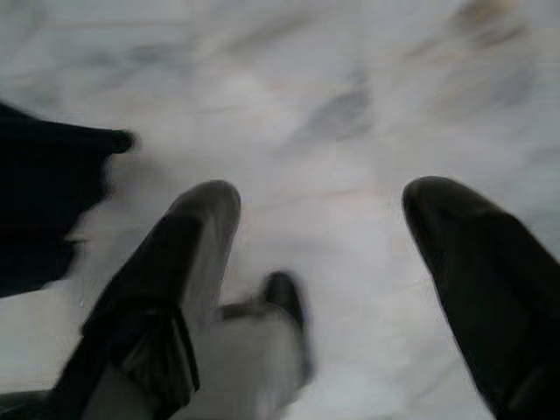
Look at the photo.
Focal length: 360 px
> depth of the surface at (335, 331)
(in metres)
Its depth is about 0.637 metres.
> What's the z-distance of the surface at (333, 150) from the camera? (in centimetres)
Approximately 65.3 centimetres.
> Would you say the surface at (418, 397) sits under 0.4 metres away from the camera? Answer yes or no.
no
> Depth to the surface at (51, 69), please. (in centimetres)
It's about 78.6 centimetres away.
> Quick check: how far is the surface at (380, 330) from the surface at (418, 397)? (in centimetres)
12.7 centimetres
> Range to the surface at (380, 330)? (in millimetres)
I'd estimate 619 millimetres.
